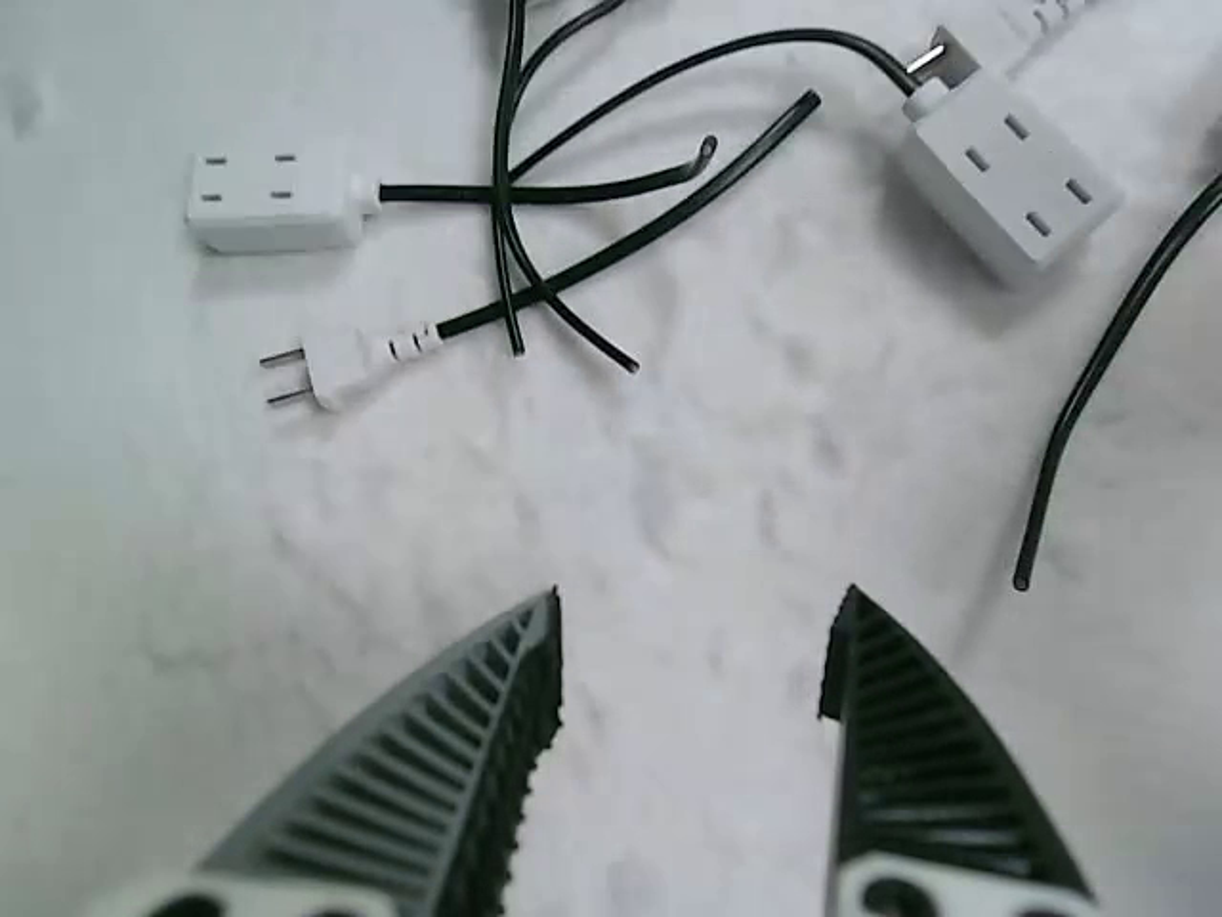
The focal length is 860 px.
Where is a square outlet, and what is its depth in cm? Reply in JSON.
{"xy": [1007, 180], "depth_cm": 21.0}
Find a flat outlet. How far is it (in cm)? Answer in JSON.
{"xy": [270, 203], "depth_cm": 25.2}
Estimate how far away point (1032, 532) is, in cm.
20.9
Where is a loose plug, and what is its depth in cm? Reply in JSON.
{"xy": [327, 367], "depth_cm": 24.8}
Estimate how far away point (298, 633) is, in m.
0.245
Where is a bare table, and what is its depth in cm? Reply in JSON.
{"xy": [766, 480], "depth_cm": 22.8}
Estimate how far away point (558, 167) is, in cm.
25.9
